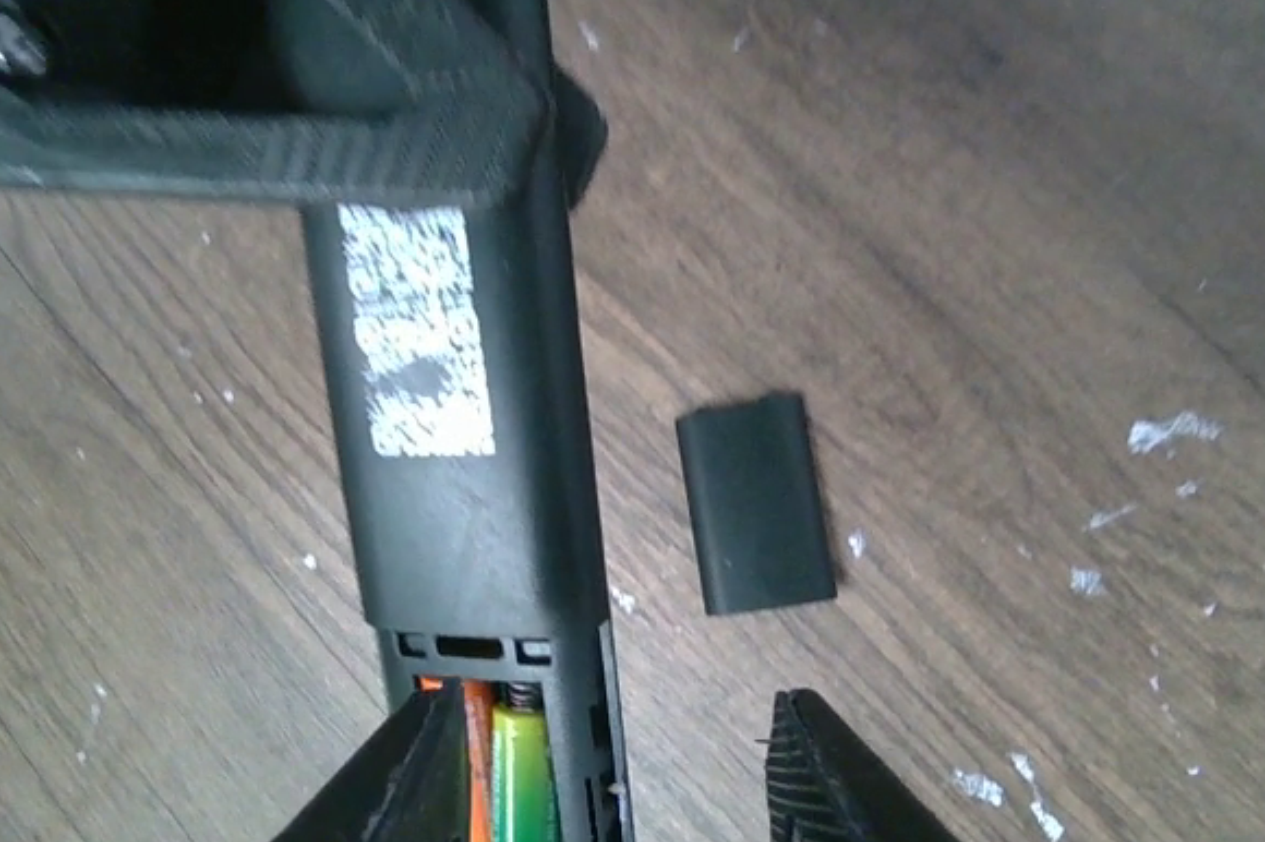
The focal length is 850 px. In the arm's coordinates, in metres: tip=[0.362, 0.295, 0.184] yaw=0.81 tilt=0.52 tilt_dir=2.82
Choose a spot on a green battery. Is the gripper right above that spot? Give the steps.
Green battery: pixel (520, 729)
Spot straight below the gripper: (775, 566)
Error right in the image ≈ -0.025 m
Error up in the image ≈ -0.007 m
Image right, in the arm's axes = (cos(yaw), sin(yaw)) = (cos(0.81), sin(0.81)) = (0.689, 0.724)
Image up, in the arm's axes = (-sin(yaw), cos(yaw)) = (-0.724, 0.689)
Move = error right * image right + error up * image up = -0.025 * (0.689, 0.724) + (-0.007) * (-0.724, 0.689) = (-0.012, -0.023) m
Target = tip + move = (0.362, 0.295) + (-0.012, -0.023) = (0.350, 0.272) m
Length of the move = sqrt((-0.012)^2 + (-0.023)^2) = 0.026 m
Lined up (within 0.02 m)? 0.026 >= 0.02, so no
